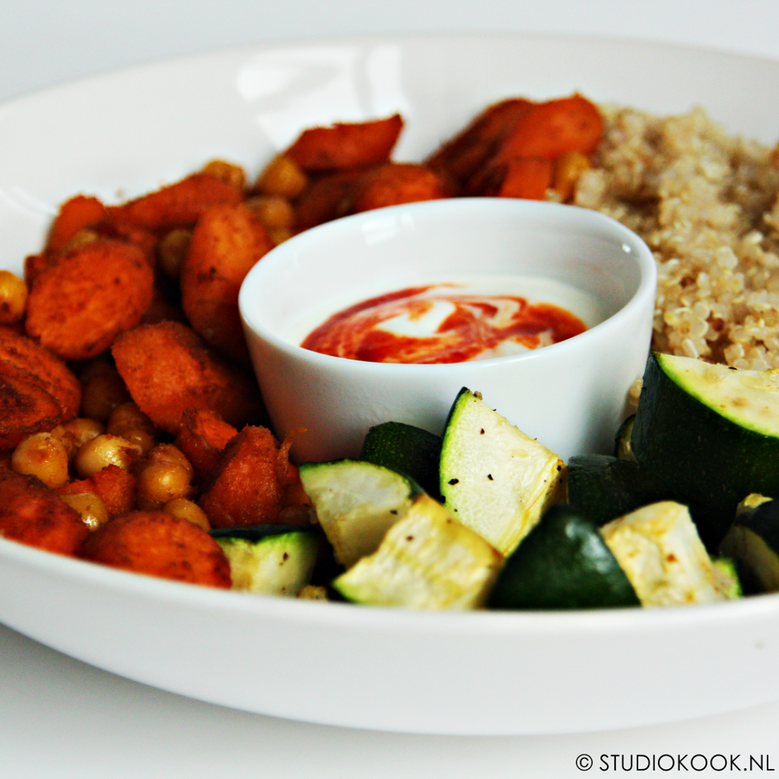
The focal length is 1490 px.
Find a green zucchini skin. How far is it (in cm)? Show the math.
Location: (561, 568)
Edges: (497, 576), (618, 564)
Span in pixels = √((618 - 497)² + (576 - 564)²) = 122 px
Physical span ≈ 1.6 cm
Depth = focal length × physical span / span in pixels = 1490 × 1.6 / 122 = 19.5 cm
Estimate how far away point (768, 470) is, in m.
0.222
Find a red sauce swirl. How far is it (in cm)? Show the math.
Location: (450, 335)
Edges: (305, 338), (581, 322)
Span in pixels = √((581 - 305)² + (338 - 322)²) = 276 px
Physical span ≈ 5.0 cm
Depth = focal length × physical span / span in pixels = 1490 × 5.0 / 276 = 27.0 cm
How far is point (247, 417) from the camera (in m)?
0.274
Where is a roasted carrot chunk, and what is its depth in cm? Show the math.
Location: (221, 275)
Edges: (214, 345), (229, 205)
Span in pixels = √((229 - 214)² + (345 - 205)²) = 141 px
Physical span ≈ 2.6 cm
Depth = focal length × physical span / span in pixels = 1490 × 2.6 / 141 = 27.5 cm
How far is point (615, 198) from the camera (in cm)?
31.4
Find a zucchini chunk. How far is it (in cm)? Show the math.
Location: (495, 473)
Edges: (455, 399), (528, 532)
Span in pixels = √((528 - 455)² + (532 - 399)²) = 152 px
Physical span ≈ 2.3 cm
Depth = focal length × physical span / span in pixels = 1490 × 2.3 / 152 = 22.5 cm
